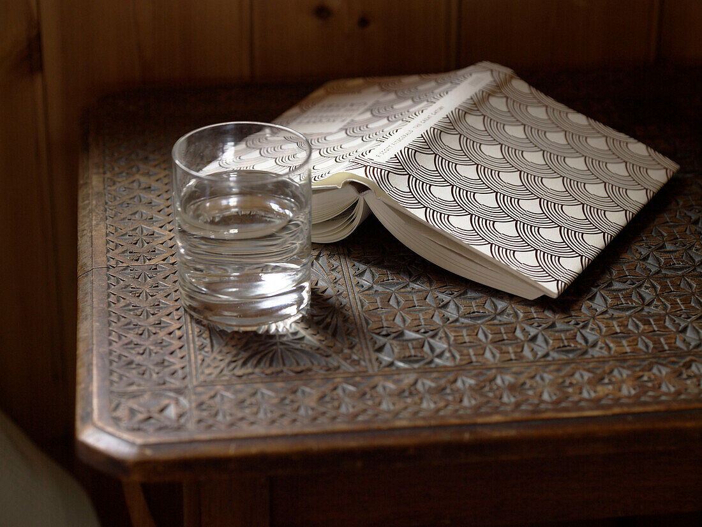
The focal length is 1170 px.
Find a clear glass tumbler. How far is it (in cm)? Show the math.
Position in the image: (243, 223)
Edge pixels: (238, 122), (247, 328)
Apparent size = sqrt((247 - 238)**2 + (328 - 122)**2) = 206 px
Physical size ~ 10.8 cm
Depth = focal length * physical size / apparent size = 1170 * 10.8 / 206 = 61.3 cm
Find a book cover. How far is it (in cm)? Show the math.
Position in the image: (476, 174)
Edge pixels: (276, 120), (639, 208)
Apparent size = sqrt((639 - 276)**2 + (208 - 120)**2) = 374 px
Physical size ~ 22.0 cm
Depth = focal length * physical size / apparent size = 1170 * 22.0 / 374 = 68.8 cm
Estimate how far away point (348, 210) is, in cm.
68.6
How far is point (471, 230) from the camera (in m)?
0.652
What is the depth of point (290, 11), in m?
0.885
